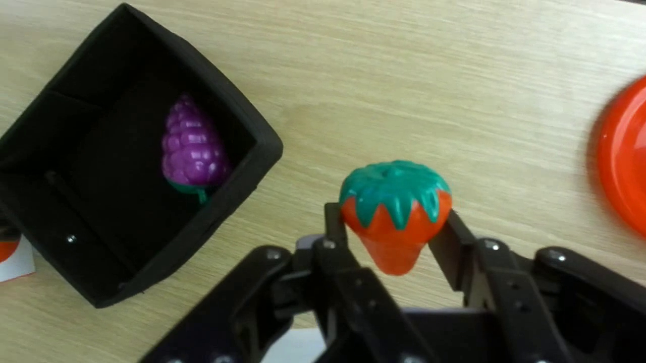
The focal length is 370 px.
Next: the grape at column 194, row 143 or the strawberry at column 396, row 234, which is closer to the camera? the strawberry
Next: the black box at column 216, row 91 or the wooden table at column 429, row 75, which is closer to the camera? the black box
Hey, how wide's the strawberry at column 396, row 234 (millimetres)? around 42 mm
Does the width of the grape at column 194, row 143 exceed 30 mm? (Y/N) Y
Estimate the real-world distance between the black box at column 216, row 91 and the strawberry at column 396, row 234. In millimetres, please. around 159 mm
